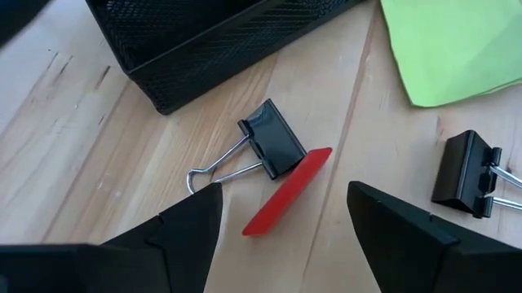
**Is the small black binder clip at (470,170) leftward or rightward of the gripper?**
right

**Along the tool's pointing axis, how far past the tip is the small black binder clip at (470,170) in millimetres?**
7 millimeters

